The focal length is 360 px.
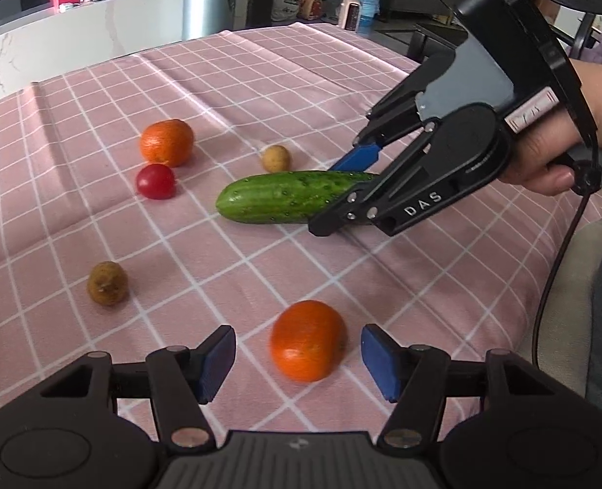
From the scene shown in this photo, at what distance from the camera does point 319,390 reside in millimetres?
193

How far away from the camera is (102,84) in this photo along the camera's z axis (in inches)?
15.40

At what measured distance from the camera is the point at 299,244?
0.261 meters

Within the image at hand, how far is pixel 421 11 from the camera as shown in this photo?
2630 mm

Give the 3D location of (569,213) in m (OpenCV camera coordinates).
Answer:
(0.342, -0.039, 0.369)

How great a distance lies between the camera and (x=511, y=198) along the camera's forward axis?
35.0 centimetres

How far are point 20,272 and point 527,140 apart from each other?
33.6cm

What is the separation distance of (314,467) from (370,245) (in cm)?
22.9

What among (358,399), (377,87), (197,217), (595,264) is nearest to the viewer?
(358,399)

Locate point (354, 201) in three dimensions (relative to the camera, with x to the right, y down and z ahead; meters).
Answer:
(0.032, -0.026, 0.216)

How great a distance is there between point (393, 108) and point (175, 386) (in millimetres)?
231

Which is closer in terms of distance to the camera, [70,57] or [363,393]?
[363,393]

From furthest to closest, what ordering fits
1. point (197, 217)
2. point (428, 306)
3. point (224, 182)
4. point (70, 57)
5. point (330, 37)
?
1. point (70, 57)
2. point (330, 37)
3. point (224, 182)
4. point (197, 217)
5. point (428, 306)

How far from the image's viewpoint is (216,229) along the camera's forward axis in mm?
258

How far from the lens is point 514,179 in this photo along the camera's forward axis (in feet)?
0.608

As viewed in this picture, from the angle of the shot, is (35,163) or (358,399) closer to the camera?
(358,399)

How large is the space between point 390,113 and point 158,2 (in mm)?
1653

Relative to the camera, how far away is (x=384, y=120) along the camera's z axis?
24.5 cm

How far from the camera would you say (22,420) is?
0.162 ft

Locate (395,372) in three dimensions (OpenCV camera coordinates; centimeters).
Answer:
(2.9, 4.0, 10.6)

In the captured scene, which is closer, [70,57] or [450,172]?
[450,172]

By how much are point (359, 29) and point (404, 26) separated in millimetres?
702

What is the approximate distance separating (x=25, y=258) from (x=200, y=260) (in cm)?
13.7
